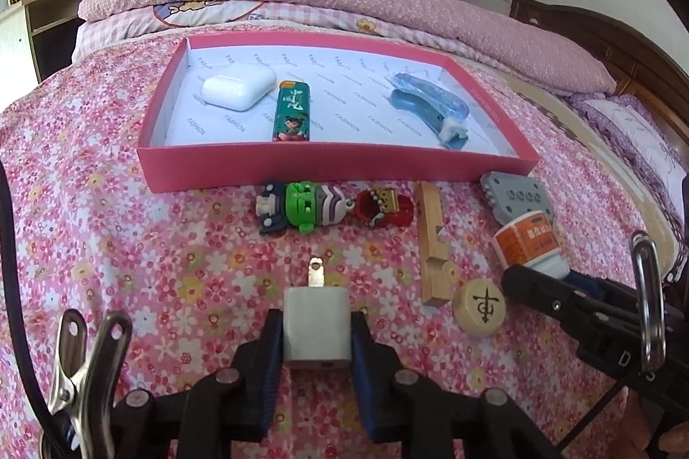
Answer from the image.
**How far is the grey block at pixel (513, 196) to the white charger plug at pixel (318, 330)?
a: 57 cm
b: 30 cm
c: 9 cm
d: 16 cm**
d

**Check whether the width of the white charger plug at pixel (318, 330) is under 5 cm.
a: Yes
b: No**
a

